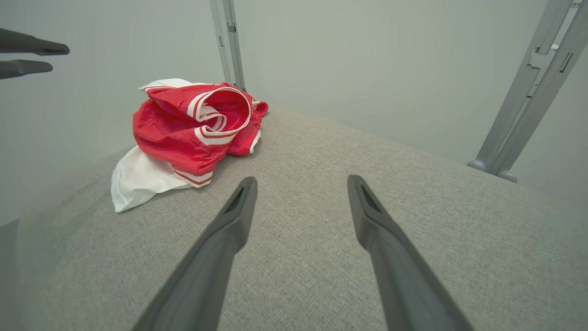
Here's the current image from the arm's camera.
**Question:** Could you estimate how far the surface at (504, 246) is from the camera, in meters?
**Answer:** 0.202

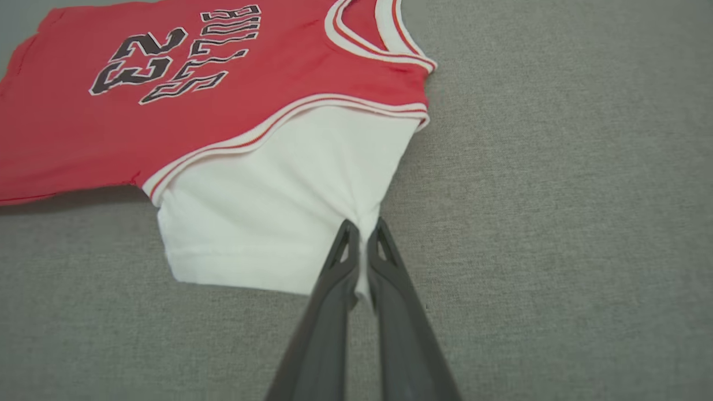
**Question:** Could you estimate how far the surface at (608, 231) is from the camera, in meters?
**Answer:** 0.158

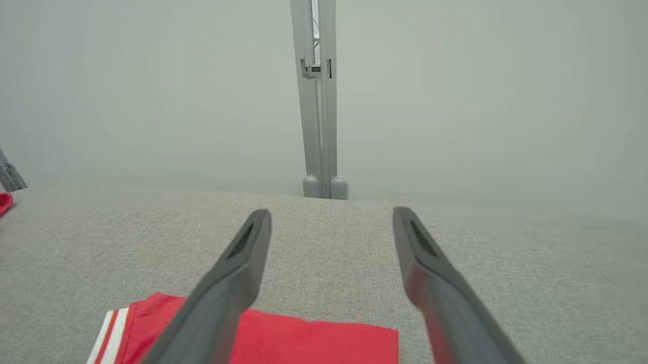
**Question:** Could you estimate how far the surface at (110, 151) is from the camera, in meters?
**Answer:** 0.808

